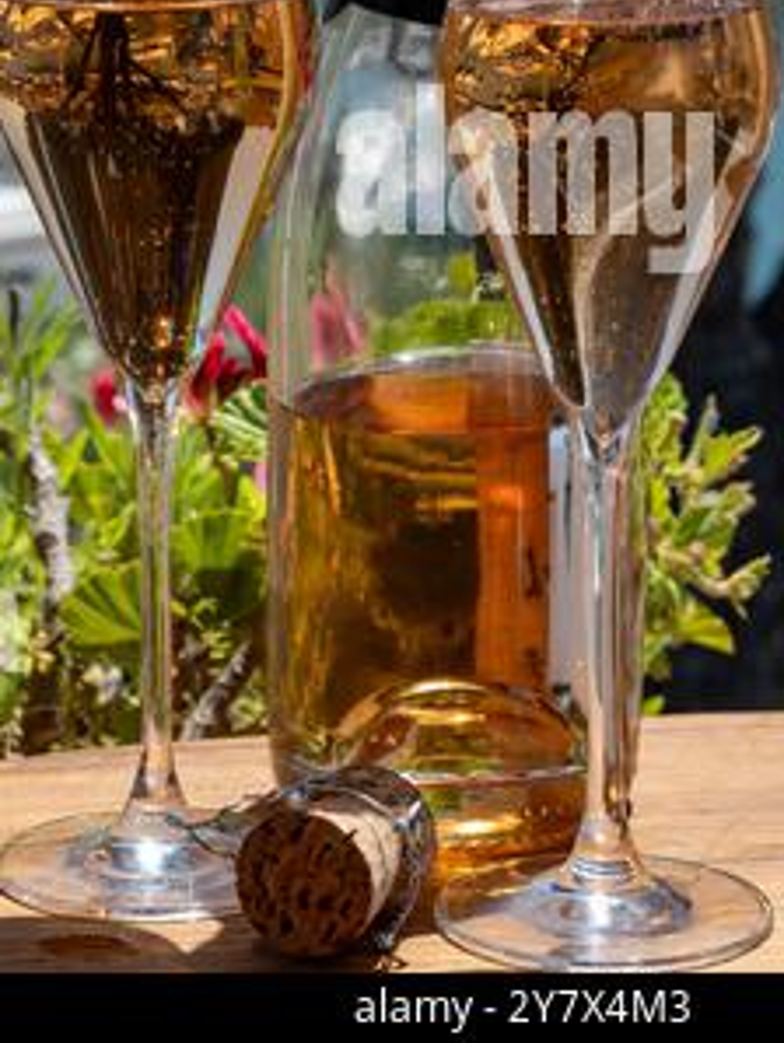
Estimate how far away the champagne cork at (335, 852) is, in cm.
172.0
